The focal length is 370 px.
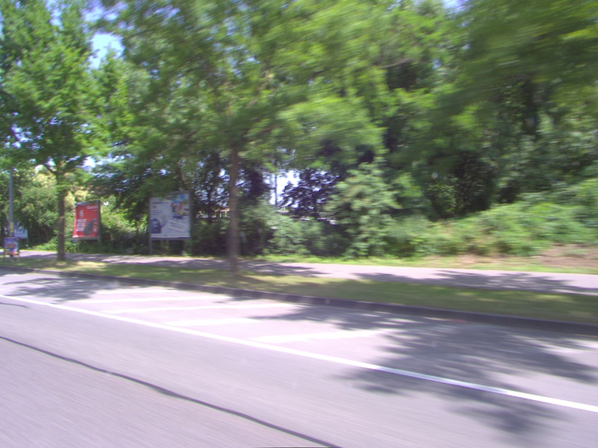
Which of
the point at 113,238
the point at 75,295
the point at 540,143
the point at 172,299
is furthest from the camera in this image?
the point at 113,238

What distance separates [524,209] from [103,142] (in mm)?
17158

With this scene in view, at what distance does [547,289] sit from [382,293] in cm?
375

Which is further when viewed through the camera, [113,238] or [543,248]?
[113,238]

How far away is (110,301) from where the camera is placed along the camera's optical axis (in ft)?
26.6

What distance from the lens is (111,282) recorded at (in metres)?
11.2

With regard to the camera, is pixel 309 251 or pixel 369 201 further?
pixel 309 251

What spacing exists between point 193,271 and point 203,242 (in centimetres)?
667

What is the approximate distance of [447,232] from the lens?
15.3 m

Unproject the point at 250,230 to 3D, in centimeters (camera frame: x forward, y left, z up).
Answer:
(1782, 237, -30)

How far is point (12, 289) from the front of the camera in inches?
385

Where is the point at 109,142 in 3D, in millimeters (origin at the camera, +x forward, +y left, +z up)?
(15576, 8046, 3305)

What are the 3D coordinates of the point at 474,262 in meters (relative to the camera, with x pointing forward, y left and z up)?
(12.50, -5.98, -1.27)

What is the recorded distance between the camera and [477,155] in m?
18.1

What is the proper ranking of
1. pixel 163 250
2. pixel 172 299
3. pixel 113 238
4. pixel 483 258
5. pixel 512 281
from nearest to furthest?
1. pixel 172 299
2. pixel 512 281
3. pixel 483 258
4. pixel 163 250
5. pixel 113 238

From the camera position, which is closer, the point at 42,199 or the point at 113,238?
the point at 113,238

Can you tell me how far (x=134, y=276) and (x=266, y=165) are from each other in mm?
7586

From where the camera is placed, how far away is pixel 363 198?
15193 mm

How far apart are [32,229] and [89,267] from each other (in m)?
26.4

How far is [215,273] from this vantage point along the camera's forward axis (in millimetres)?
12107

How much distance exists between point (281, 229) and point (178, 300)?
9.44 m

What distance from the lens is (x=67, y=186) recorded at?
45.4ft

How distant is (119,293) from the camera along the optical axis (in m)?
9.10
